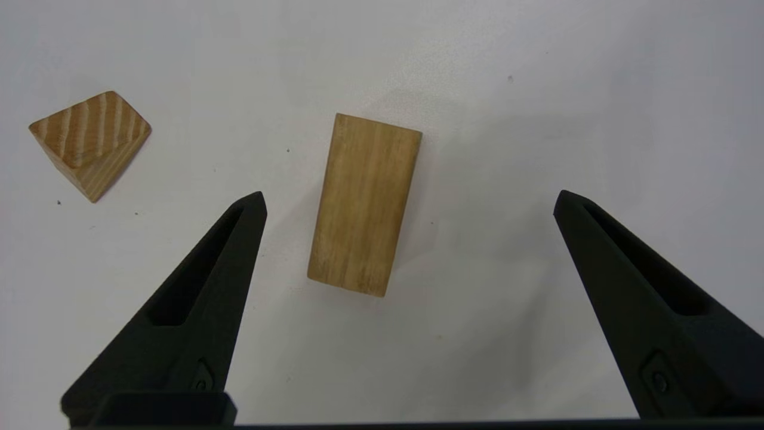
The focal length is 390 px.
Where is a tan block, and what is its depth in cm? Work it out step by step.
Position in the image: (364, 205)
Edges: (342, 287), (379, 122)
Apparent size = √((379 - 342)² + (287 - 122)²) = 169 px
Real size ≈ 5.8 cm
Depth = focal length × real size / apparent size = 390 × 5.8 / 169 = 13.4 cm
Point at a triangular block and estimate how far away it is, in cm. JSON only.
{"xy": [89, 152], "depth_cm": 15.2}
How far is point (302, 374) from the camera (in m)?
0.178
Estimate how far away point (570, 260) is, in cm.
15.5
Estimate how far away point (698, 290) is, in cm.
7.8
